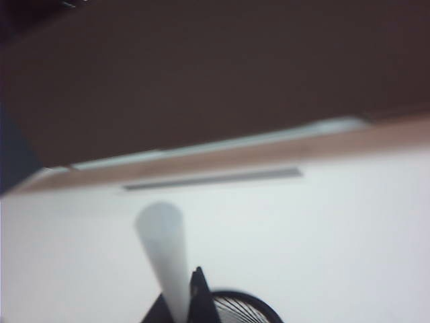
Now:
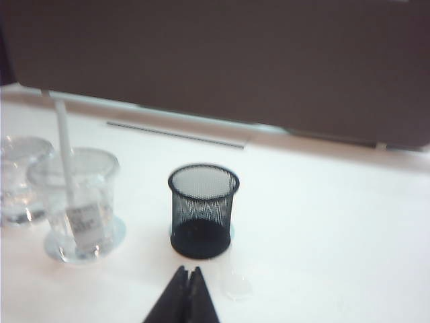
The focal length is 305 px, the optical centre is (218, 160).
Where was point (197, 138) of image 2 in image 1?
[233, 176]
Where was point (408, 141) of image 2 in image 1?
out of view
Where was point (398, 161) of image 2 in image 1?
out of view
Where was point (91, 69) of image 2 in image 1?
[100, 128]
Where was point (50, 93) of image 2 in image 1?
[74, 166]
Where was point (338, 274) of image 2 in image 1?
out of view
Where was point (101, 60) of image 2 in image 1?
[105, 115]
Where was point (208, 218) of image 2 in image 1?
out of view
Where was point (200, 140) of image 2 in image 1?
[238, 177]
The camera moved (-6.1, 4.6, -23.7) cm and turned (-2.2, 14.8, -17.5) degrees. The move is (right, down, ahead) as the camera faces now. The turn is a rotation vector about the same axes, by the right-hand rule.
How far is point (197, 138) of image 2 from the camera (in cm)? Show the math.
Same point in image 1: (233, 176)
Lens distortion: small
Without the rotation = (233, 176) rotated by (2.2, -14.8, 17.5) degrees = (151, 156)
Parallax in x = 151 - 197 = -46 px
Pixels from centre = 151 - 218 = -67 px
Depth = (focal length * move right - pixels from centre * move ahead) / parallax = (305 * (-6.1) - (-67) * (-23.7)) / (-46) = (-1860.5 - 1587.9) / (-46) = -3448.4 / (-46) = 75.0 cm
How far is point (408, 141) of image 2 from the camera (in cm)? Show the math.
Same point in image 1: out of view, so can't triangulate
Depth: about 73.6 cm
